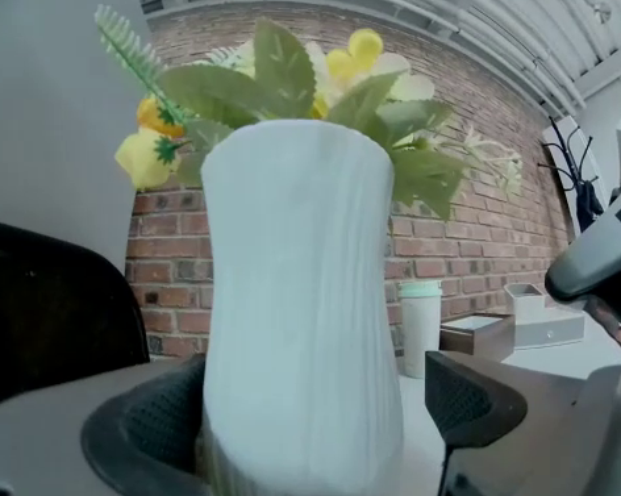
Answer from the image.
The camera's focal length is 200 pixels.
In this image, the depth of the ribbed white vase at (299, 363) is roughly 4.2 cm.
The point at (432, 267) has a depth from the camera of 52.6 cm.
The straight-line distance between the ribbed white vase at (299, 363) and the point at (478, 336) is 42.6 cm.
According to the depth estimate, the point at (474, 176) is 63.3 cm from the camera.
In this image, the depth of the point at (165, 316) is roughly 41.1 cm.
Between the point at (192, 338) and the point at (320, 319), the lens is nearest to the point at (320, 319).
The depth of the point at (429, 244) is 54.0 cm.
